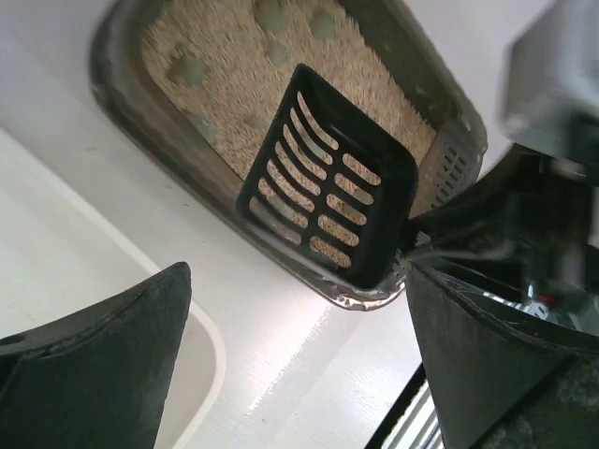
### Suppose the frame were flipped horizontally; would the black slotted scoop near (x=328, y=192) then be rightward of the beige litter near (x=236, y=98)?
No.

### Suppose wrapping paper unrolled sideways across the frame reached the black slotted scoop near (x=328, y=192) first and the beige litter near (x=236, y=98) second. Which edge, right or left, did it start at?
Right.

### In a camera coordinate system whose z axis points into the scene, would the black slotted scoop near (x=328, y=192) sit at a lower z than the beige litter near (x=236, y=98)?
Yes.

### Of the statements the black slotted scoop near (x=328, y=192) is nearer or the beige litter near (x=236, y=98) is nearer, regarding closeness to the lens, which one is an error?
The beige litter is nearer.

